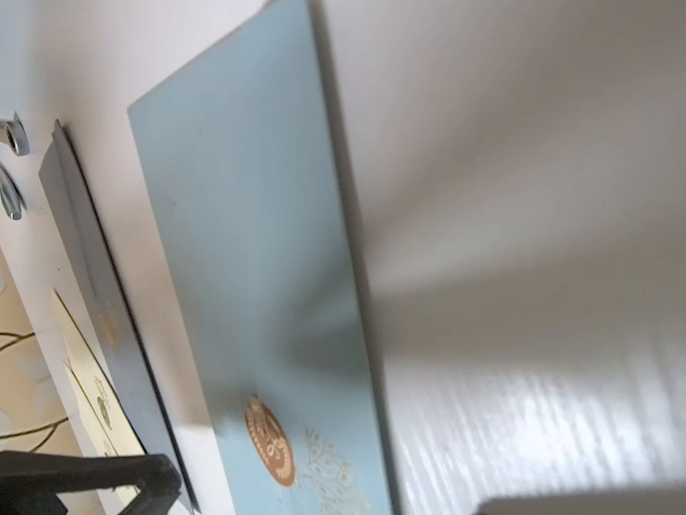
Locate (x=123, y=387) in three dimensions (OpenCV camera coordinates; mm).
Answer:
(-145, 80, 282)

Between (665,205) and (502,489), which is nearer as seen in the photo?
(665,205)

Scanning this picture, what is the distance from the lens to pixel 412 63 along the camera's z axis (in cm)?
7.5

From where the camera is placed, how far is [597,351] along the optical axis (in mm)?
68

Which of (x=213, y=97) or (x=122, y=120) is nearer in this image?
(x=213, y=97)

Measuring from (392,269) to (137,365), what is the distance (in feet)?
0.67

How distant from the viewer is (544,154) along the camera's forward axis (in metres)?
0.07

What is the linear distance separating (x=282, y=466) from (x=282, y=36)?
0.12 m

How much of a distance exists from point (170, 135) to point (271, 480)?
11.6cm

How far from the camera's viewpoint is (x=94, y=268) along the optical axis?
242 mm

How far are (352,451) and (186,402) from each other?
0.376 feet

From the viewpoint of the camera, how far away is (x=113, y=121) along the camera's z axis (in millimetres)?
166

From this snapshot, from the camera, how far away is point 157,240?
0.17 m

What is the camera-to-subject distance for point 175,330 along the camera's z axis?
18.4 centimetres

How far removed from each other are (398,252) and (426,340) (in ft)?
0.06

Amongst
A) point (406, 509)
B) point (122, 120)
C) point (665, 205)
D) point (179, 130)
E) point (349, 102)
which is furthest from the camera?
point (122, 120)

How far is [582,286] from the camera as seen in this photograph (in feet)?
0.22

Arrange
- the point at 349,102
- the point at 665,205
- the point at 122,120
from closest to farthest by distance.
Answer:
the point at 665,205
the point at 349,102
the point at 122,120

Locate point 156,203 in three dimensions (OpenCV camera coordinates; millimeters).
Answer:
(-67, -18, 159)

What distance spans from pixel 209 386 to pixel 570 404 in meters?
0.14

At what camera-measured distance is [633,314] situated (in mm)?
63

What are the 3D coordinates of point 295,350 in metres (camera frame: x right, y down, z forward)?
(-0.013, 0.024, 0.123)

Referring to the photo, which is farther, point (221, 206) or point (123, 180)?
point (123, 180)
